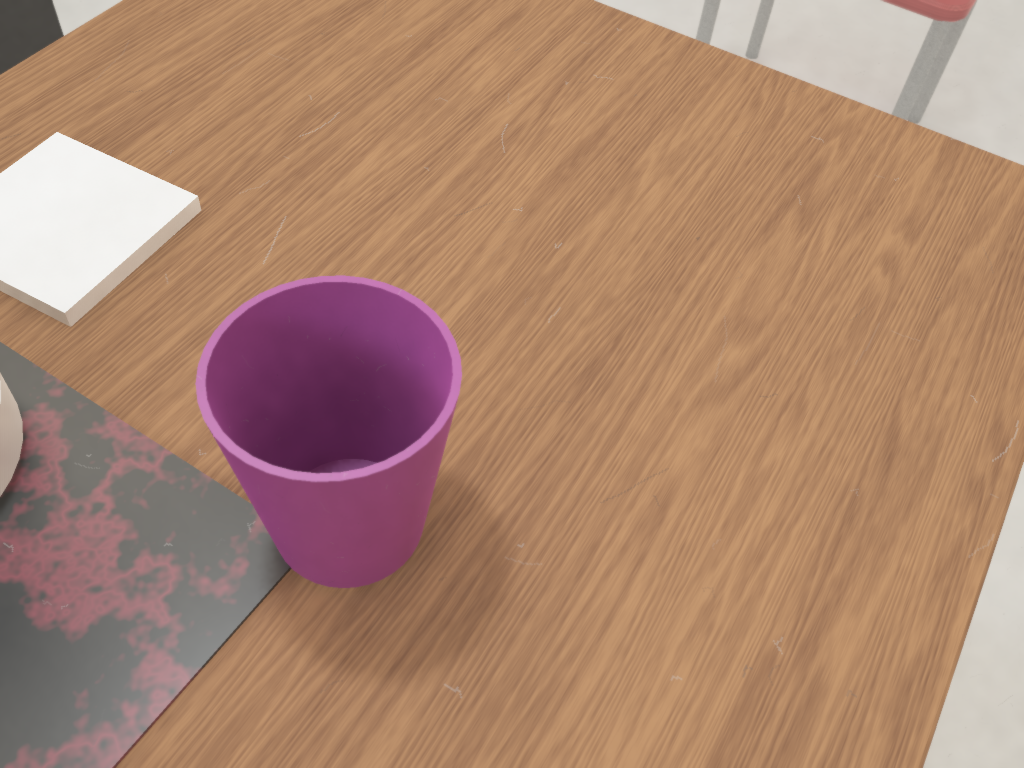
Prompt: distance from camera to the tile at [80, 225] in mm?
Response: ~485 millimetres

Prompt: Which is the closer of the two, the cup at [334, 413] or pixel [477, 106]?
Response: the cup at [334, 413]

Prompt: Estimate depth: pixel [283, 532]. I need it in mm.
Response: ~348 millimetres

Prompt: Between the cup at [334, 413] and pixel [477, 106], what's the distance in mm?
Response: ~255 millimetres

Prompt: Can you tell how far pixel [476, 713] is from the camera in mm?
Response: ~362 millimetres

